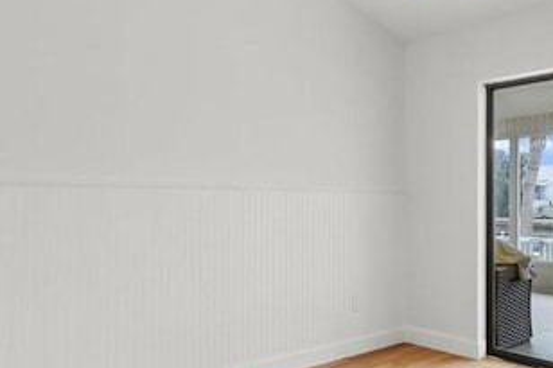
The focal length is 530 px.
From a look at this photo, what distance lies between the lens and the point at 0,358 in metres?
2.58

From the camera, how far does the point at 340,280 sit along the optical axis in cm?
408

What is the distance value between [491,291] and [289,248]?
1664 mm

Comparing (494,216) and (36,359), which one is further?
(494,216)

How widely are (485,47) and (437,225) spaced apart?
1416 mm

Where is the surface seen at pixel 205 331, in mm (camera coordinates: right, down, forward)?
(-442, 930, 3294)

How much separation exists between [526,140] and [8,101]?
11.7 feet

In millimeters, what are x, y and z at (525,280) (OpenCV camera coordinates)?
(2007, 788, 4203)

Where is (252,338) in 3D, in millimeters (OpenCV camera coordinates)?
(-159, 1043, 3516)

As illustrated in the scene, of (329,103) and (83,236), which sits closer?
(83,236)

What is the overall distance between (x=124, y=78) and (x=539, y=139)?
3.06 m

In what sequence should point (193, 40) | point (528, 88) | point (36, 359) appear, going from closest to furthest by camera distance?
point (36, 359), point (193, 40), point (528, 88)

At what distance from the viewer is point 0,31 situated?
2.69 metres

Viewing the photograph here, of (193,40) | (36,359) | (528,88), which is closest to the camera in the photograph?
(36,359)

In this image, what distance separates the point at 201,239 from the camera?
3.31 metres

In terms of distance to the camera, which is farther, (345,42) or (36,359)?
(345,42)

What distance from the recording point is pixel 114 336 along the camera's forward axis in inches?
115

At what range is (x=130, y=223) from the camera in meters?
3.03

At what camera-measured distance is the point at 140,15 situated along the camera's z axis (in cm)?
316

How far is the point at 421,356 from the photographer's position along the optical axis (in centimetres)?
405

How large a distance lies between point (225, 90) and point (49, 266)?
152 cm

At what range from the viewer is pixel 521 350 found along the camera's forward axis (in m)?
3.98

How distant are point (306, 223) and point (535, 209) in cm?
181
